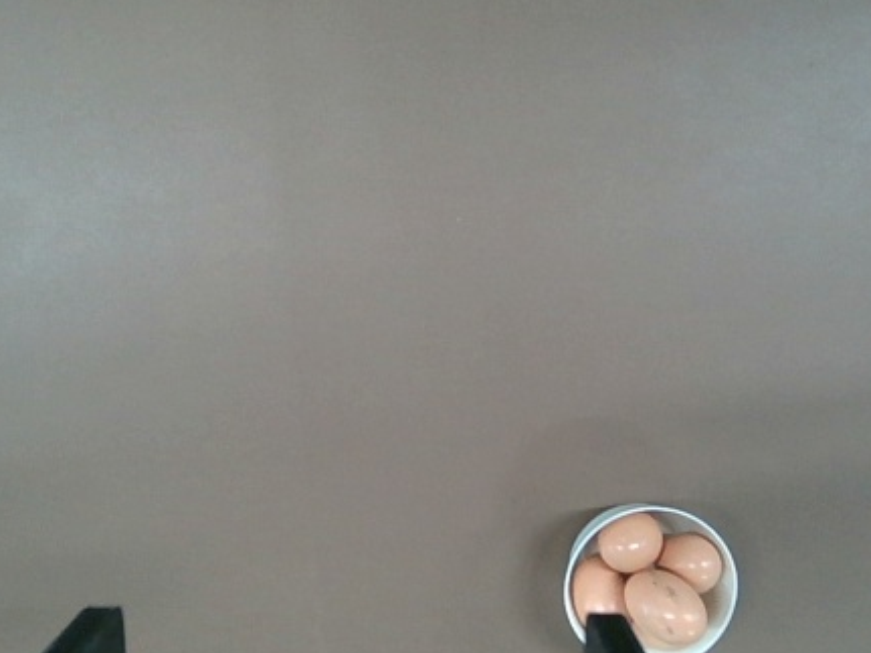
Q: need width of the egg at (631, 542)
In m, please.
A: 0.048 meters
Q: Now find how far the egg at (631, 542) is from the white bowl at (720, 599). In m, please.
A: 0.084 meters
